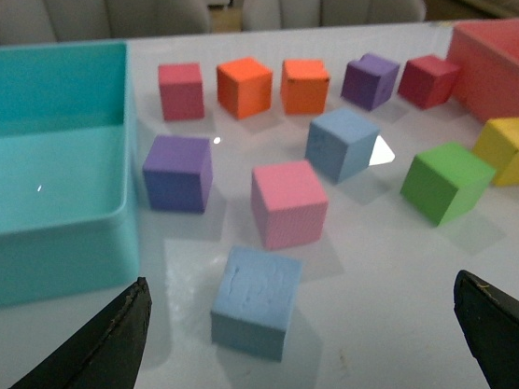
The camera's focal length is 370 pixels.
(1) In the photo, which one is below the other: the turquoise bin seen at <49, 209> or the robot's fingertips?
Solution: In the photo, the robot's fingertips are below the turquoise bin seen at <49, 209>.
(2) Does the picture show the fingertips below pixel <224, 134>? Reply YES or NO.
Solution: YES.
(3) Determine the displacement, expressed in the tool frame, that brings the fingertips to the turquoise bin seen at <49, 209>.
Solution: It's 23.5 cm left, 14.4 cm down and 26.4 cm forward.
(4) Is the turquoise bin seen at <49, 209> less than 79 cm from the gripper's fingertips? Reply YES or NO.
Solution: YES
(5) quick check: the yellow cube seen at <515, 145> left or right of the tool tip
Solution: Should be right.
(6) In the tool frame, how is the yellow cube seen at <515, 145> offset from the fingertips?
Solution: Measured from the fingertips in gripper coordinates, the yellow cube seen at <515, 145> lies 28.9 cm right, 9.2 cm down and 32.0 cm forward.
